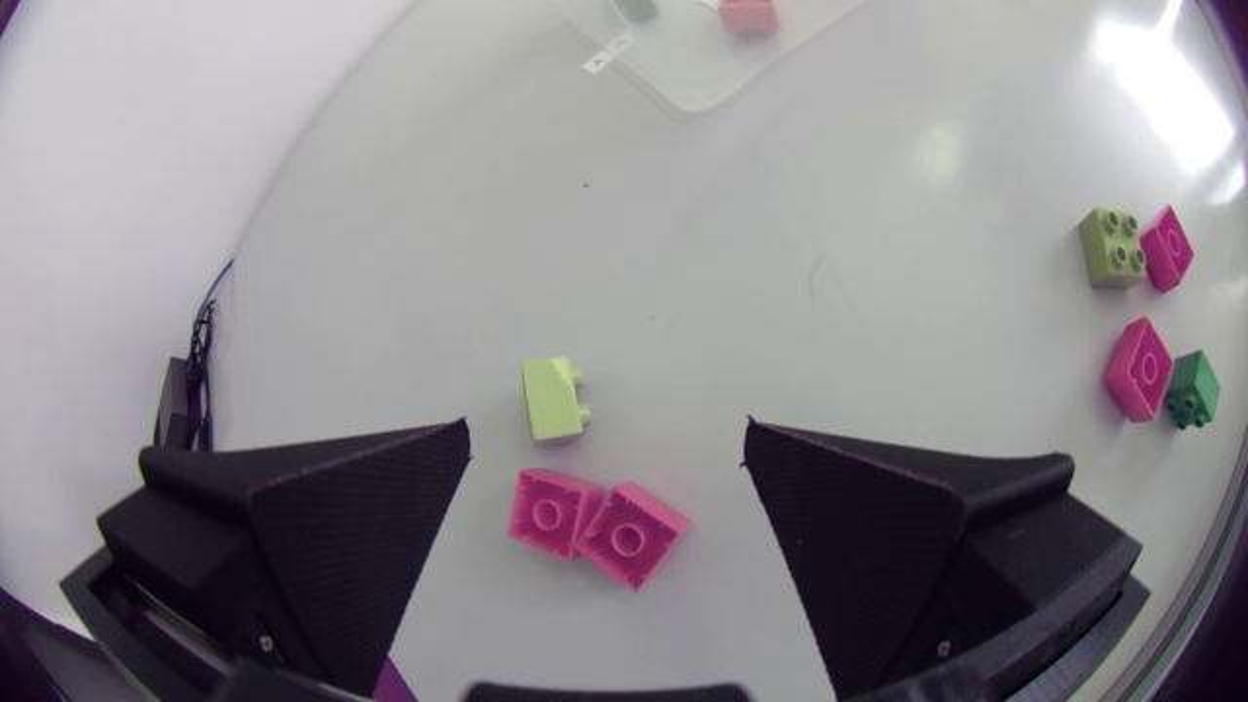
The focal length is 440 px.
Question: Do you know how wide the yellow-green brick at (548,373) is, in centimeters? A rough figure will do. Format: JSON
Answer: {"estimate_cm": 2}

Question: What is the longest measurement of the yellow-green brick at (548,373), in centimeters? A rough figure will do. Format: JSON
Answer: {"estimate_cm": 3}

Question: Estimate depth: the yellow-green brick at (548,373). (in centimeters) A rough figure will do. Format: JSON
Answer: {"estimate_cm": 17}

